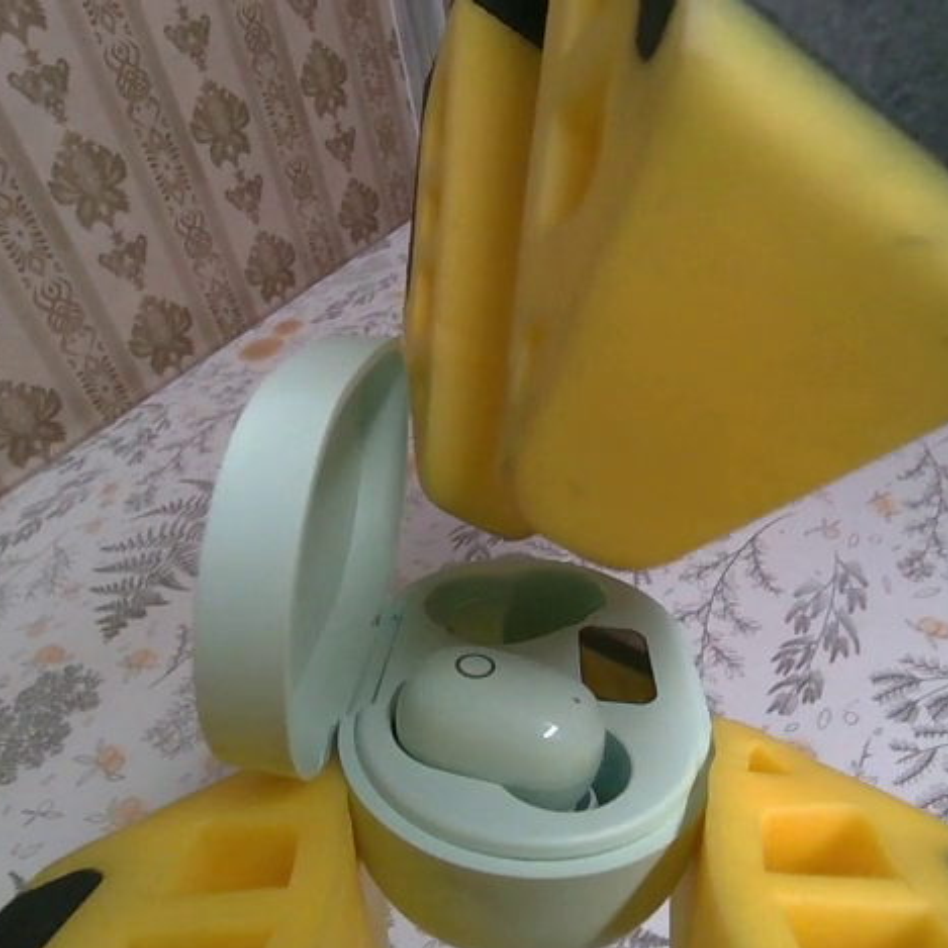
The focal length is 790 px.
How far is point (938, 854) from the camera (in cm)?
6.2
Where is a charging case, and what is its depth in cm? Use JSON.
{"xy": [492, 854], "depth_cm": 6.4}
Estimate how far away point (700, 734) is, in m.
0.074
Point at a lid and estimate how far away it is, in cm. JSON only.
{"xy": [308, 504], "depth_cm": 6.0}
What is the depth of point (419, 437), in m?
0.095
